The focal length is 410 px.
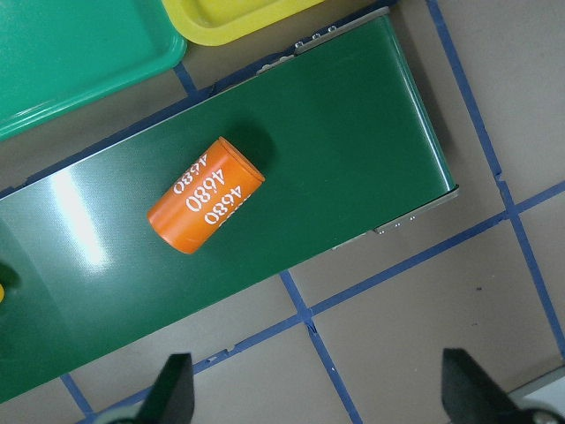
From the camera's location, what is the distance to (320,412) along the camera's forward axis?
44.4cm

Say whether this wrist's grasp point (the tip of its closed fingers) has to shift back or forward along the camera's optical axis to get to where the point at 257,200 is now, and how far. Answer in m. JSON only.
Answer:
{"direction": "forward", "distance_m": 0.172}

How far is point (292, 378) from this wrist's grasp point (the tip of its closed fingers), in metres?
0.300

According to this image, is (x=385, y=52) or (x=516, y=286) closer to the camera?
(x=385, y=52)

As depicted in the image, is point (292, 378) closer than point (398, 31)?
No

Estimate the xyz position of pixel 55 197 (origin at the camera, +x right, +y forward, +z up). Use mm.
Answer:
(-180, 321, 12)

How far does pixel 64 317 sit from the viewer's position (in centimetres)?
33.6

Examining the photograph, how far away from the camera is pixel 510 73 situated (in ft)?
1.311

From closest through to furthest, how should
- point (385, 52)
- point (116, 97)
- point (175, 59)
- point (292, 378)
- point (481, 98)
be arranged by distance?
point (385, 52) < point (175, 59) < point (116, 97) < point (481, 98) < point (292, 378)

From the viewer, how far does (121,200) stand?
0.326 m

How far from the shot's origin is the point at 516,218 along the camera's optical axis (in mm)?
425

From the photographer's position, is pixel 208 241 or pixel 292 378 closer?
pixel 208 241

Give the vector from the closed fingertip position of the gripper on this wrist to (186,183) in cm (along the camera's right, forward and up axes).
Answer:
(-8.3, 13.9, 7.9)

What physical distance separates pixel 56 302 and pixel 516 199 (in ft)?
1.446

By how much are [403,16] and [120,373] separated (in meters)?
0.449

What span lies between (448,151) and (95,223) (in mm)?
331

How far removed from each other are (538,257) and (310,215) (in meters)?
0.270

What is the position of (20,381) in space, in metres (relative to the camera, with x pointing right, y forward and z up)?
(-0.220, 0.340, -0.141)

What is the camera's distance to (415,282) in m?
0.428

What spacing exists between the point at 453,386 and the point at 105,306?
287 mm

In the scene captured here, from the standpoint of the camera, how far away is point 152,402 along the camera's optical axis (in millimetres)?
113

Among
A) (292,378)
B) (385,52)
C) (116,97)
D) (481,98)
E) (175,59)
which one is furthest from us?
(292,378)

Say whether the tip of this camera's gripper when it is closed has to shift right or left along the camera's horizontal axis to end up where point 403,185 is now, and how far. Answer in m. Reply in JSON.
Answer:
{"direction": "right", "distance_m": 0.085}

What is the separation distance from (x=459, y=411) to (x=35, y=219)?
12.70 inches

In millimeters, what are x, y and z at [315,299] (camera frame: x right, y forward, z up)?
(32, 423, -89)

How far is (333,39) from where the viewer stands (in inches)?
12.42

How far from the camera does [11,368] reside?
1.107 ft
